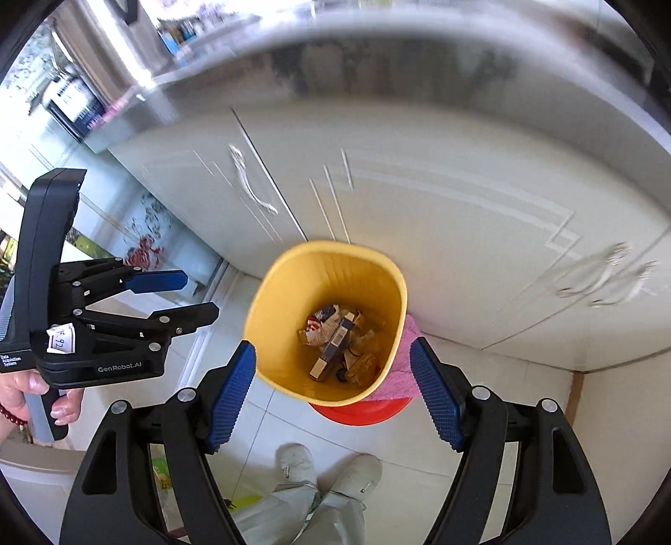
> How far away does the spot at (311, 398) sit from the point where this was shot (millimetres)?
297 millimetres
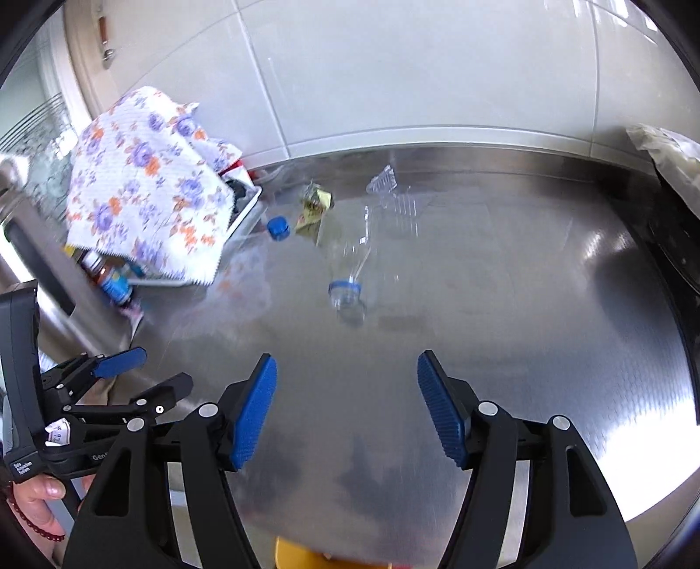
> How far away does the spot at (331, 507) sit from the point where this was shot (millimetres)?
149 millimetres
